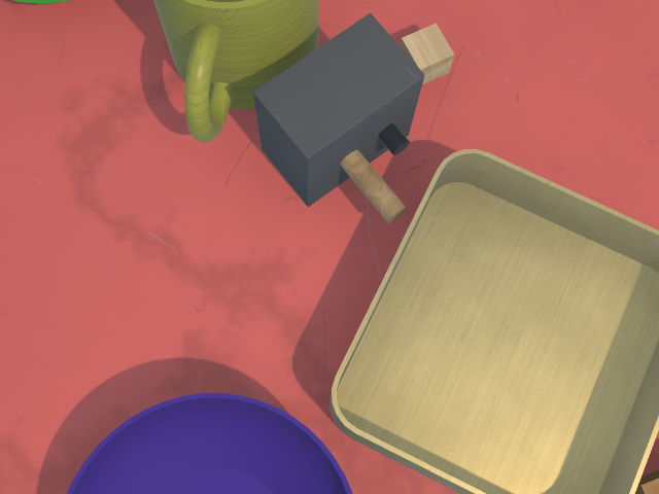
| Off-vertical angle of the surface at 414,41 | 90 degrees |
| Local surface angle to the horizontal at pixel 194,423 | 53 degrees |
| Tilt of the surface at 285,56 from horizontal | 90 degrees |
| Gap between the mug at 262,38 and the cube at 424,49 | 4.1 cm |
